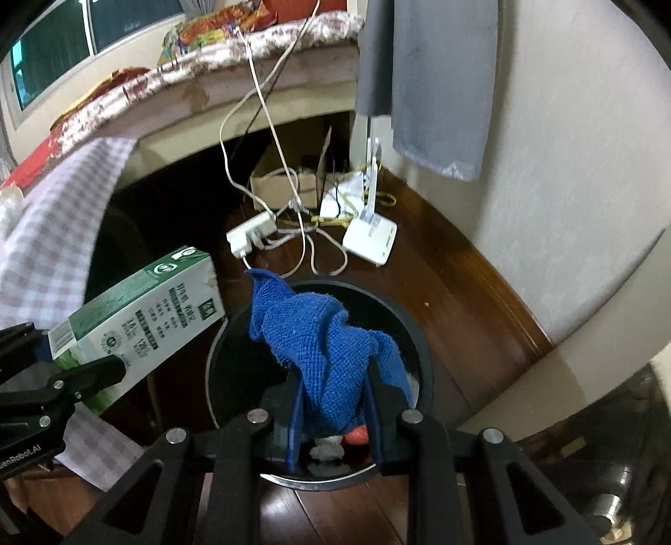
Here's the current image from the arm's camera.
Question: Tell me the distance from the camera to the surface at x=486, y=237. Answer in centimeters. Round it. Return JSON.
Answer: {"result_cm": 54}

Question: How much is the distance from the surface at x=133, y=172 to the surface at x=125, y=283 (centimeters)? Round it. Return JSON.
Answer: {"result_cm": 58}

Question: Check whether the distance from the camera to the surface at x=465, y=217 is below 37 centimetres. Return JSON.
Answer: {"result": false}

Question: What's nearer the camera in this picture, the surface at x=125, y=283 or the surface at x=133, y=172? Return JSON.
Answer: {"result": "surface at x=125, y=283"}

Question: Which is the far one, the surface at x=451, y=109 or the surface at x=218, y=280? Return JSON.
Answer: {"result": "surface at x=218, y=280"}

Question: How far is the surface at x=512, y=390 from where the picture was taken (centimeters)? Round it. Return JSON.
Answer: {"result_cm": 39}

